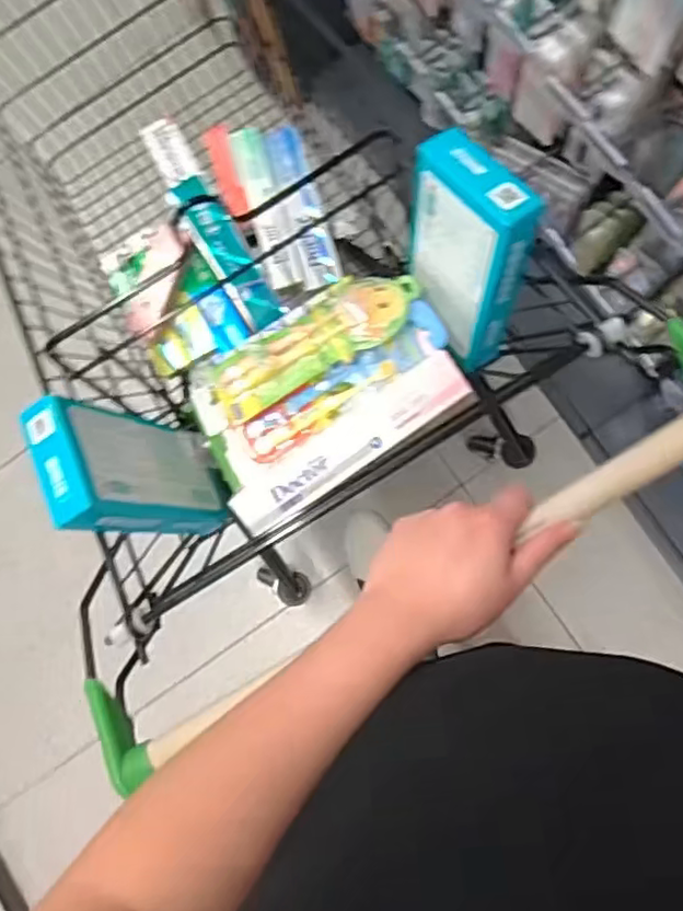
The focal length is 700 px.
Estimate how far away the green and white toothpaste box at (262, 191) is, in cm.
97.8
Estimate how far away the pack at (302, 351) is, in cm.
68.1
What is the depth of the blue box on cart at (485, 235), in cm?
66.0
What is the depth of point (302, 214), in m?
0.959
